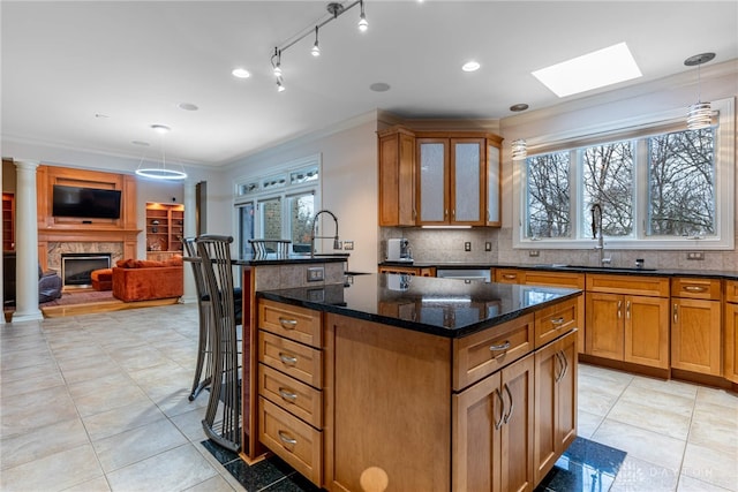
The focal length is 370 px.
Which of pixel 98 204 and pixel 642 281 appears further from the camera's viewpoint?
pixel 98 204

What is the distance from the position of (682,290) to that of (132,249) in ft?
36.7

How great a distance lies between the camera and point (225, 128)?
525 centimetres

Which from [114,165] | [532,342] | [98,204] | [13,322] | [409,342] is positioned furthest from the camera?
[98,204]

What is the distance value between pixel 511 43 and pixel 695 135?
82.5 inches

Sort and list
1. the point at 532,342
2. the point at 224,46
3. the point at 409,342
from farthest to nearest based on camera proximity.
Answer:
1. the point at 224,46
2. the point at 532,342
3. the point at 409,342

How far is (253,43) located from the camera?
2.97m

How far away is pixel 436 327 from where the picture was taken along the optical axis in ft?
3.74

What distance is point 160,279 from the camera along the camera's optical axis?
7102 mm

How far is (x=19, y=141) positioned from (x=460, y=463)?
23.9ft

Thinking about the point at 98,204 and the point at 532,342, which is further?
the point at 98,204

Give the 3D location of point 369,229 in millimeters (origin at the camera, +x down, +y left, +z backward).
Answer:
(-204, -7, -4695)

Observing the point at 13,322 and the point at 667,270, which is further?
the point at 13,322

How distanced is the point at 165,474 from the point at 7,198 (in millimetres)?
10248

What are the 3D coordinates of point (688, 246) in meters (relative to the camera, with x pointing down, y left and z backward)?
(0.00, -2.98, -3.46)

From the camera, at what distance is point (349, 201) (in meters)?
4.95

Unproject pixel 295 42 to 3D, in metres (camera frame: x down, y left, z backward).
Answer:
(-1.62, 0.58, -2.95)

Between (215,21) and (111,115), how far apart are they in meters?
2.89

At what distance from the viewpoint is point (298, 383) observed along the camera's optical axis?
1.71 metres

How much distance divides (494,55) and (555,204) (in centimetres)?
202

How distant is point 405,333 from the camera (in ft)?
4.23

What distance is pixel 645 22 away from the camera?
8.77 feet

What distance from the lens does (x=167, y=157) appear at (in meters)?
6.88
